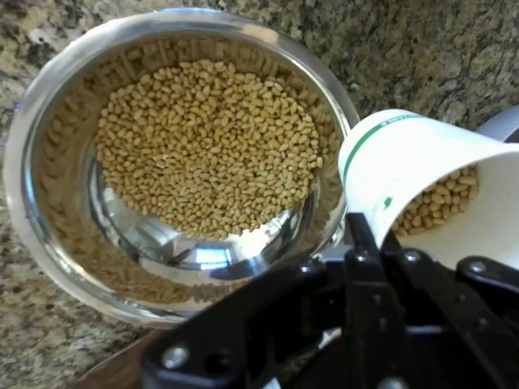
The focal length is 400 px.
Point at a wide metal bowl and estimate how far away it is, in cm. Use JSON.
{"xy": [147, 274], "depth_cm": 30.7}
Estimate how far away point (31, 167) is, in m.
0.251
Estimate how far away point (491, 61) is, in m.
0.370
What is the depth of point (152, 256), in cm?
31.1
